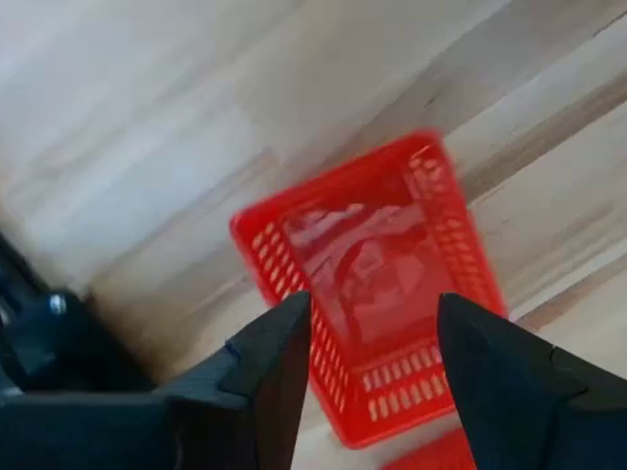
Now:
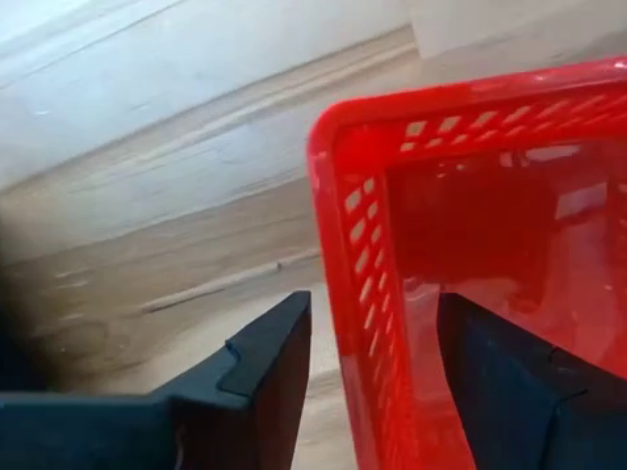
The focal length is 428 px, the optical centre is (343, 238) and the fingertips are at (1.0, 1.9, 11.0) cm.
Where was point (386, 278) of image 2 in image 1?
[297, 278]
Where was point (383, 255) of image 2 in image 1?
[293, 266]
